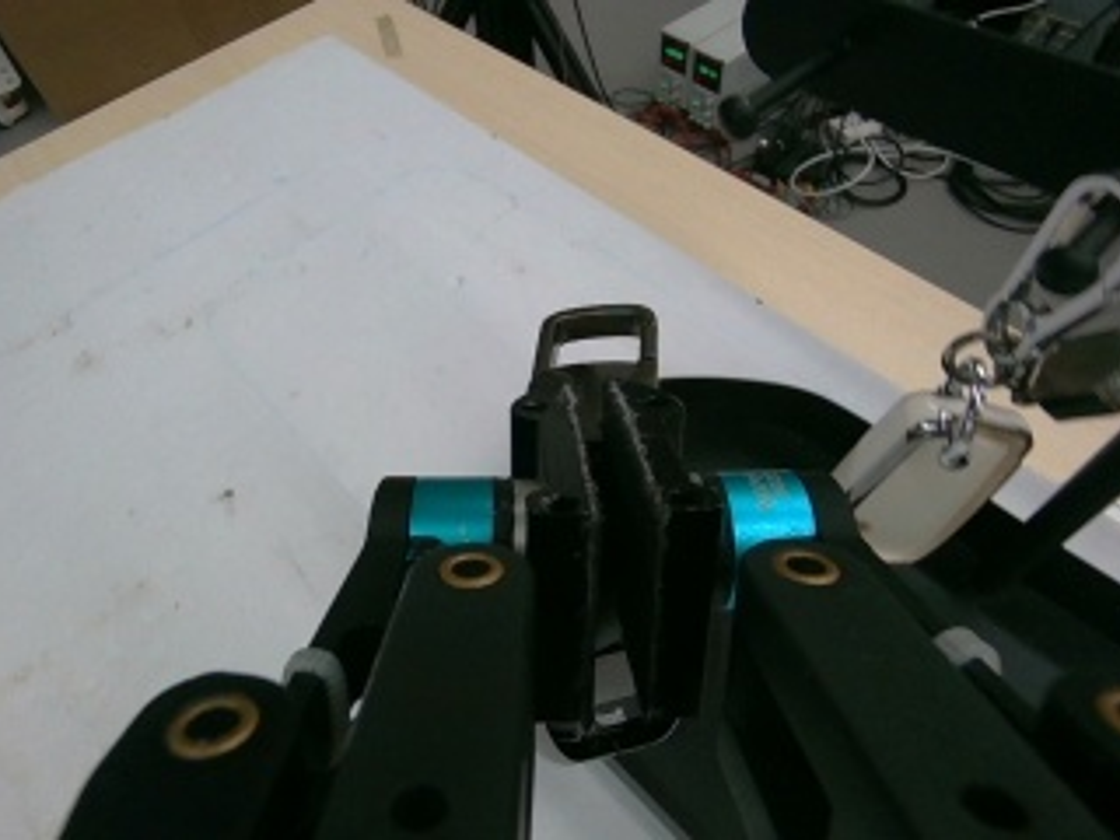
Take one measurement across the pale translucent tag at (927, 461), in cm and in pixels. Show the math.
Real size ≈ 3.7 cm
Edge pixels: (882, 416), (976, 510)
Apparent size = sqrt((976 - 882)^2 + (510 - 416)^2) = 133 px
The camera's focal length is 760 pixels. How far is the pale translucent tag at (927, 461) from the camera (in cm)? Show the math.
Distance from the camera = focal length * real size / apparent size = 760 * 3.7 / 133 = 21.1 cm
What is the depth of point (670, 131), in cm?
143.9
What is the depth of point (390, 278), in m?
0.399
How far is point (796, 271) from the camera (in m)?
0.399
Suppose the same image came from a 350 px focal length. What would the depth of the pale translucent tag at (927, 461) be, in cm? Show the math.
Distance from the camera = focal length * real size / apparent size = 350 * 3.7 / 133 = 9.7 cm
